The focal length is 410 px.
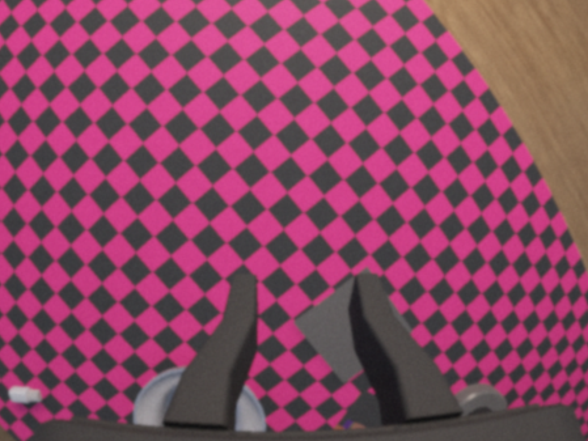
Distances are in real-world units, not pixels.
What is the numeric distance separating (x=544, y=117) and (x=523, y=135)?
0.440 ft

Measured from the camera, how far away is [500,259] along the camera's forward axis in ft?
1.34

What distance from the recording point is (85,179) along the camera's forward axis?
1.149ft

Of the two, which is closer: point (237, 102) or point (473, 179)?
point (237, 102)

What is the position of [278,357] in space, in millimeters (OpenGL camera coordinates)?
(-15, -137, -391)

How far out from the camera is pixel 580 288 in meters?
0.43

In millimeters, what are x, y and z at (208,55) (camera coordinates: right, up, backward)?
(-77, 153, -351)

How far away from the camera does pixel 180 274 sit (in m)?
0.37

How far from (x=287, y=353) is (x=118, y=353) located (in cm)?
17.2

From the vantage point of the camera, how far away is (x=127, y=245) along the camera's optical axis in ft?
1.19

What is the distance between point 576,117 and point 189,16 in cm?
157.1

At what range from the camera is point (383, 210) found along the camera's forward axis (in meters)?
0.39

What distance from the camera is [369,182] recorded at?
38.2 centimetres

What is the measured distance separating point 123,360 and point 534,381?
0.49m

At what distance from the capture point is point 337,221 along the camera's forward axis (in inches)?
15.05
